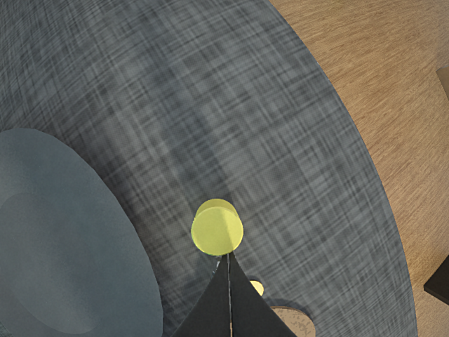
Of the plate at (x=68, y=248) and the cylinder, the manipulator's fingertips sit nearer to the cylinder.
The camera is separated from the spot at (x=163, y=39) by 152mm.
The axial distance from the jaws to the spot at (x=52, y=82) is 15mm.
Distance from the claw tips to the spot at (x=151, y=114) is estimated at 114mm.
